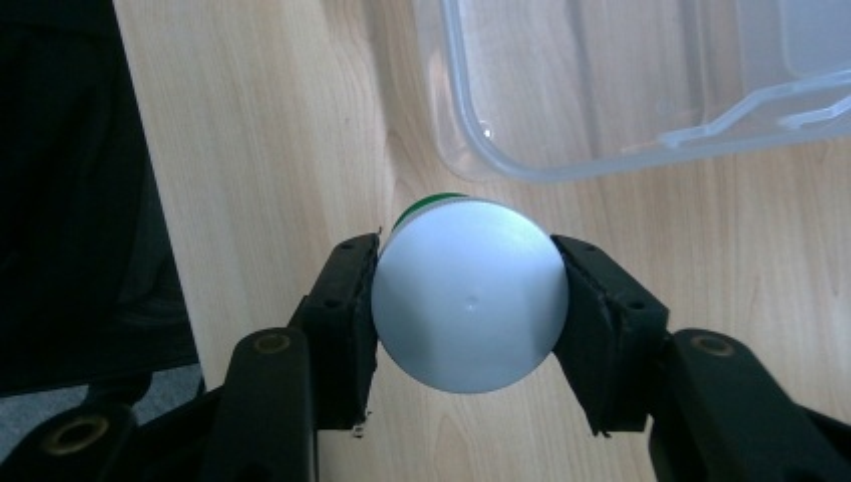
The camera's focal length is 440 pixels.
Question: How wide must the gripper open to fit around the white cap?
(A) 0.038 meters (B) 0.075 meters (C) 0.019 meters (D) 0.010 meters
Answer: A

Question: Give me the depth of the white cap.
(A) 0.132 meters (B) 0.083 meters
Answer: B

